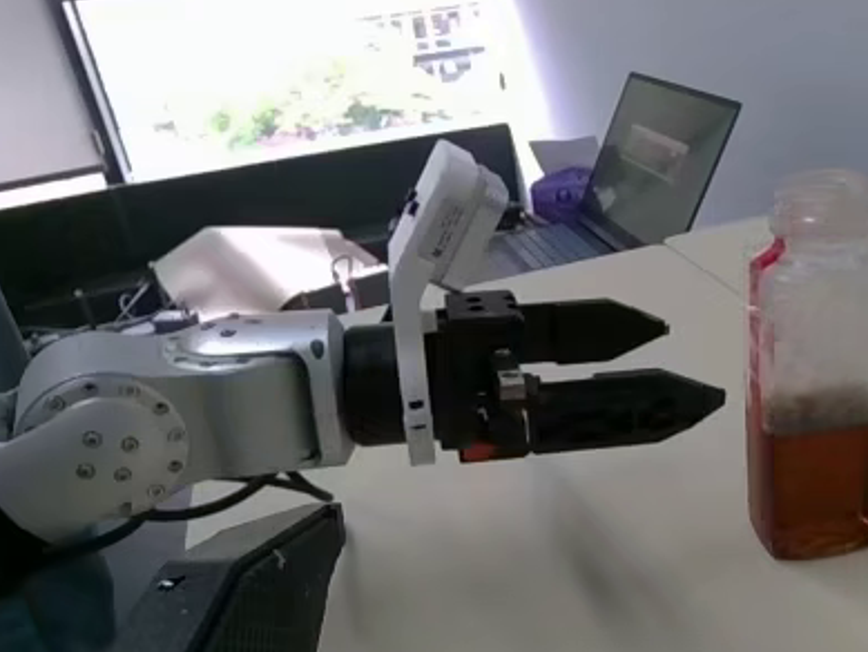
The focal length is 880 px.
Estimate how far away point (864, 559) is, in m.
0.370
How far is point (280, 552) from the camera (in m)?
0.083
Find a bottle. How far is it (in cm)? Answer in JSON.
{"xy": [824, 391], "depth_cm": 33.3}
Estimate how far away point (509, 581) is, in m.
0.384
